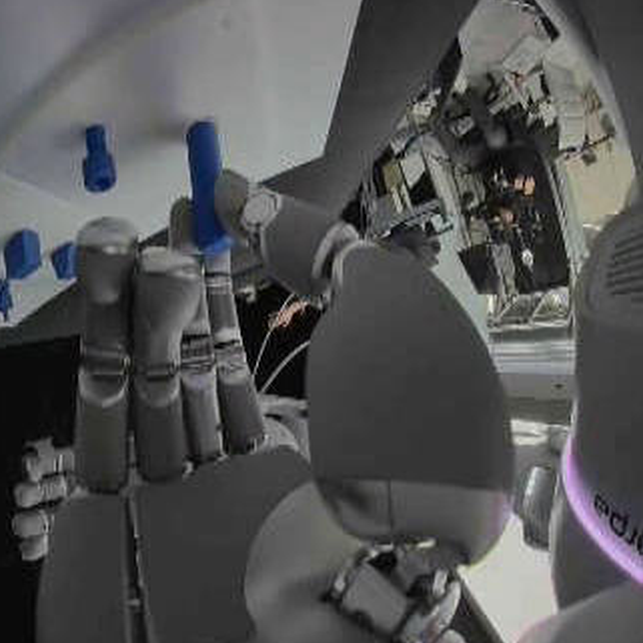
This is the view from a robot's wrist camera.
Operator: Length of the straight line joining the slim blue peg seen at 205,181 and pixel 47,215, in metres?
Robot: about 0.099 m
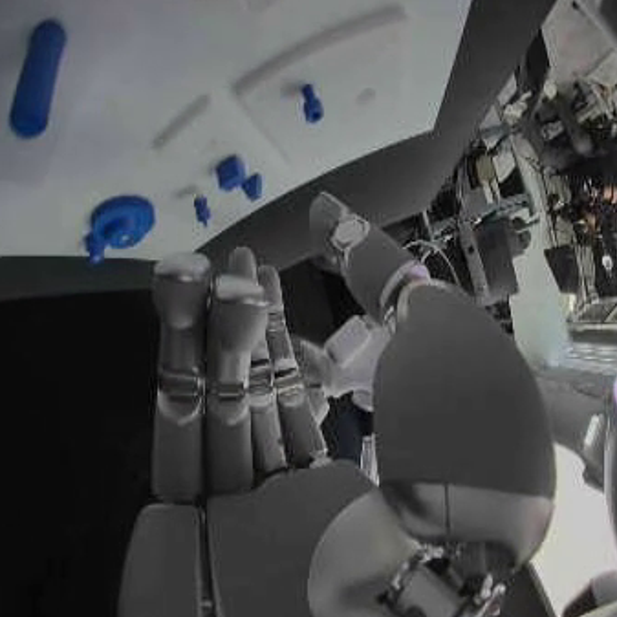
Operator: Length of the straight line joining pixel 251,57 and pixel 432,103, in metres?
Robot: about 0.179 m
